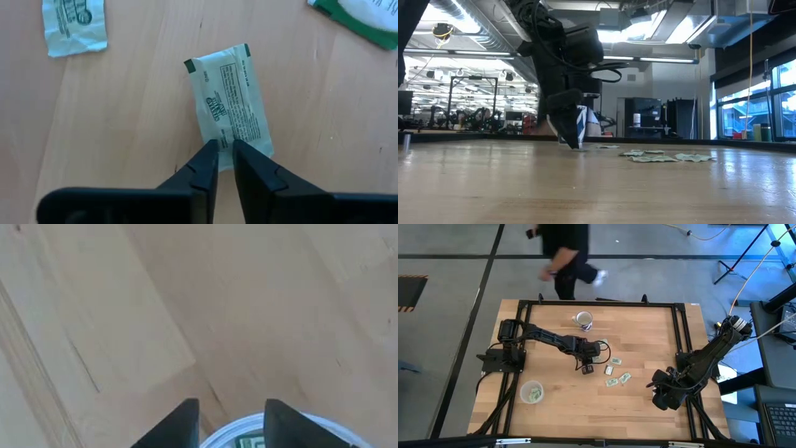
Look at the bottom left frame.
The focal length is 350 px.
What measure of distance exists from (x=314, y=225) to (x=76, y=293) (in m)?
0.157

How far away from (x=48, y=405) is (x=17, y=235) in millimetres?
120

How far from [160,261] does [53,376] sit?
0.107m

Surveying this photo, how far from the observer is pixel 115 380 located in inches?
9.01

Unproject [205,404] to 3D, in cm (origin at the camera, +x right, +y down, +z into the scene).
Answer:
(0.4, 4.3, 21.7)

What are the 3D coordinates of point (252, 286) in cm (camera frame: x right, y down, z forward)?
(3.2, -2.9, 21.6)

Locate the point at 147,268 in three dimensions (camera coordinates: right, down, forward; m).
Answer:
(-0.033, -0.043, 0.228)

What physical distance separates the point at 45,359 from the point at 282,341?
15.8 cm

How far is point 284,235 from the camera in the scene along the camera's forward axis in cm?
21.4

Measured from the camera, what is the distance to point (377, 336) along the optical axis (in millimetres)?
202

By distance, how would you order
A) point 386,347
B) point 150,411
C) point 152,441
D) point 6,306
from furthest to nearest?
point 6,306 → point 150,411 → point 386,347 → point 152,441

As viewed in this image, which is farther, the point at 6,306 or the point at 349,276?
the point at 6,306

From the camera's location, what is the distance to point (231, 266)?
8.61 inches

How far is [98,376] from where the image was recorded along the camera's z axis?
23.1 centimetres

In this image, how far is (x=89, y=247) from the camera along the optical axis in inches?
9.32

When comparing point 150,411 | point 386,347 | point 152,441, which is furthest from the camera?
point 150,411

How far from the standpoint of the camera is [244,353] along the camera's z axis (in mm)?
214

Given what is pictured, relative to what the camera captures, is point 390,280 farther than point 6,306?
No

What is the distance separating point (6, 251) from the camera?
249 mm

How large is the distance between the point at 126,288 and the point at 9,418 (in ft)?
0.408

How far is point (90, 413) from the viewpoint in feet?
0.758

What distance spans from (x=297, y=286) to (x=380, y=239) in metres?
0.052
